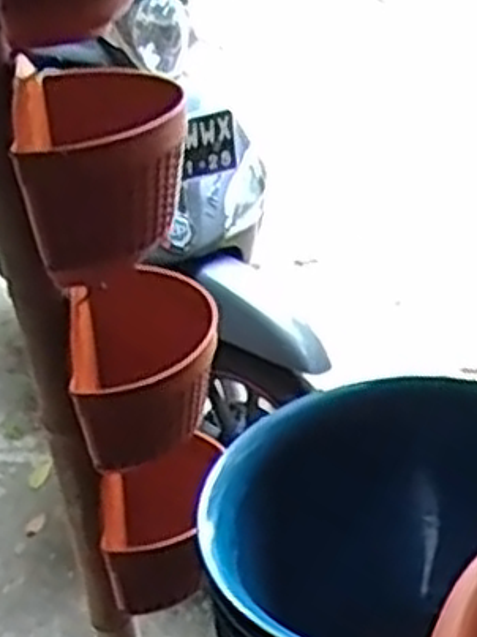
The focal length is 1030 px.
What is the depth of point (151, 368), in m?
0.847
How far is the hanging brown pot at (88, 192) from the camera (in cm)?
80.1
